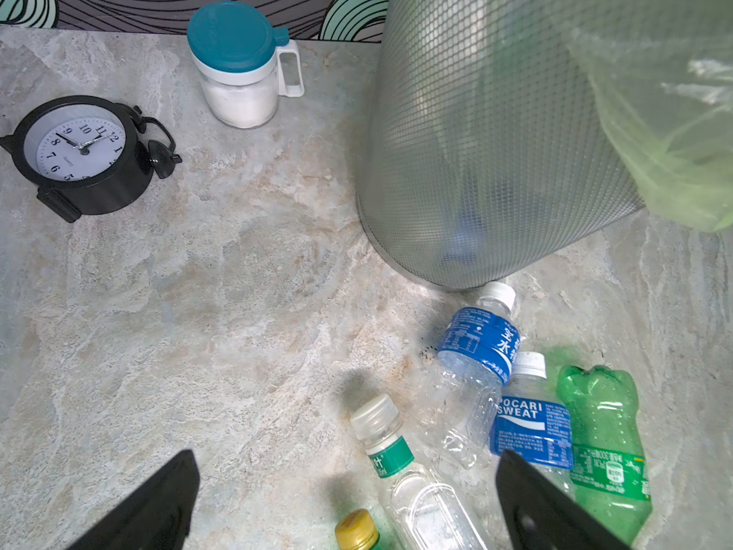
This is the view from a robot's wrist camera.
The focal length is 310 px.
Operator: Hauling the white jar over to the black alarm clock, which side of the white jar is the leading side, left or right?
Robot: left
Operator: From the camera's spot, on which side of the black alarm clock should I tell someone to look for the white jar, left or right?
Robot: right
